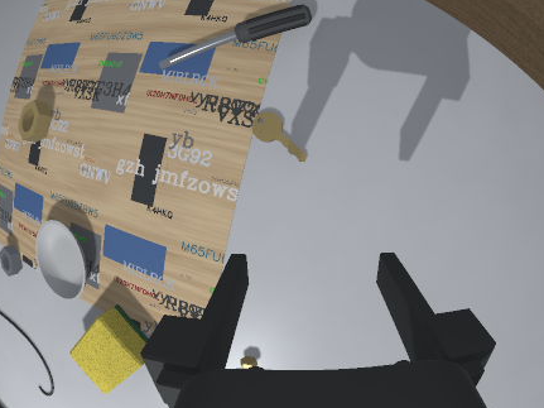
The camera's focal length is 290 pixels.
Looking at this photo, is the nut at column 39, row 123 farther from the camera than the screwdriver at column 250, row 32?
yes
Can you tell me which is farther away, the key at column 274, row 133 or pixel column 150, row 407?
pixel column 150, row 407
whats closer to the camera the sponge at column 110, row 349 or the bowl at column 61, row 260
sponge
